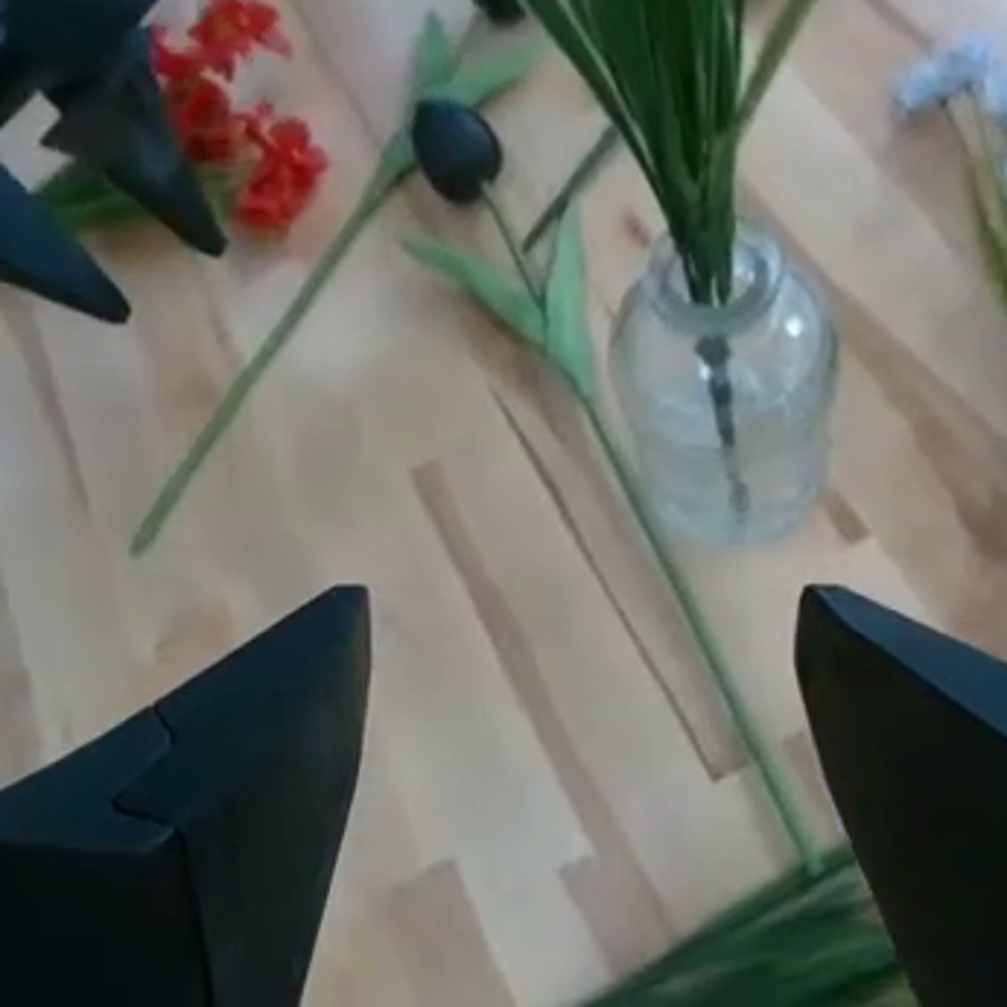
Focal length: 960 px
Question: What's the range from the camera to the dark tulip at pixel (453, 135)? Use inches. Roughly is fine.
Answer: The camera is 16 in from the dark tulip at pixel (453, 135).

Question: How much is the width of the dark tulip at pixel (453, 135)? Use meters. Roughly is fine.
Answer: Around 0.03 m across.

